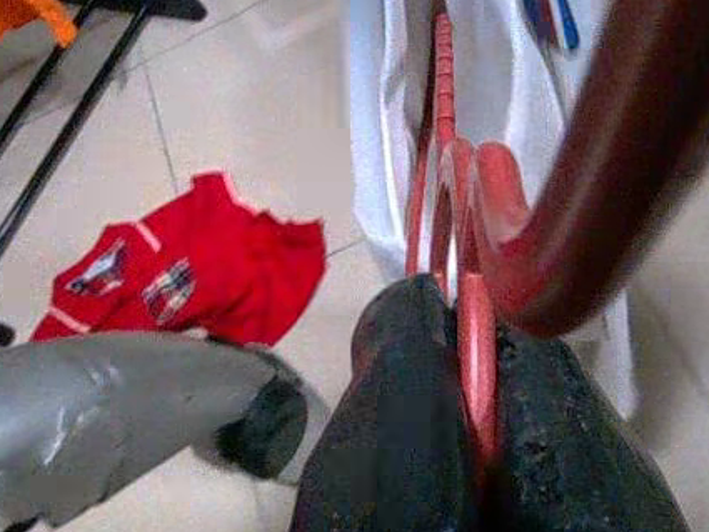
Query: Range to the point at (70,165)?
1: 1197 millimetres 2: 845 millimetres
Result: 1
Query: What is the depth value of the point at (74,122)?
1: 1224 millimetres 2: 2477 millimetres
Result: 1
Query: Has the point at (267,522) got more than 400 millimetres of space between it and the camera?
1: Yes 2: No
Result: 1
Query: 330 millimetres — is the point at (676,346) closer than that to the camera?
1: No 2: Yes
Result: 1
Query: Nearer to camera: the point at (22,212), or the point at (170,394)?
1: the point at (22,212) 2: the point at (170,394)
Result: 2
